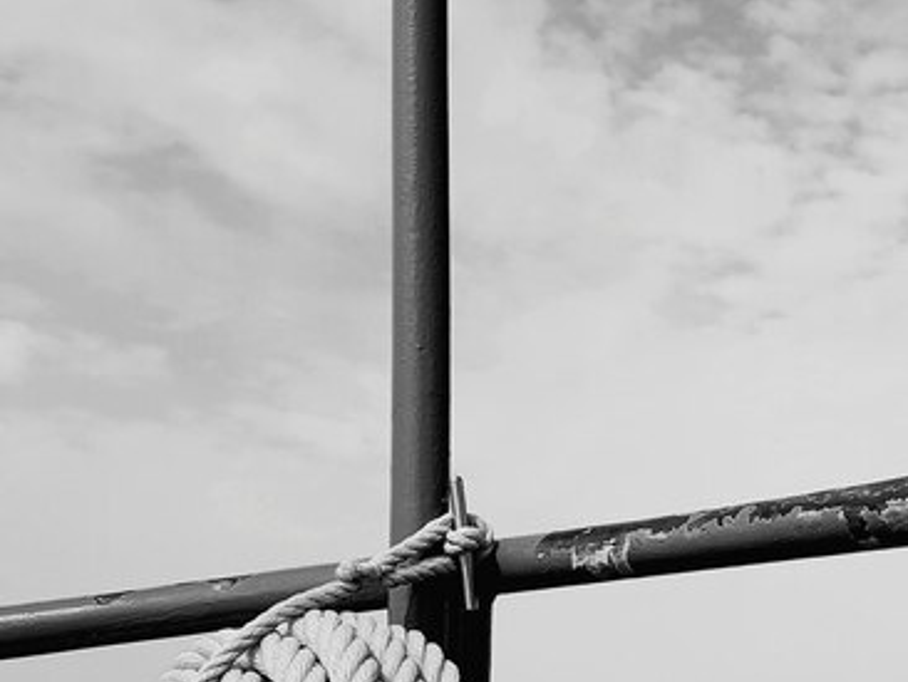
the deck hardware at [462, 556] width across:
0.01m
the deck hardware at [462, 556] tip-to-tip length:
0.11m
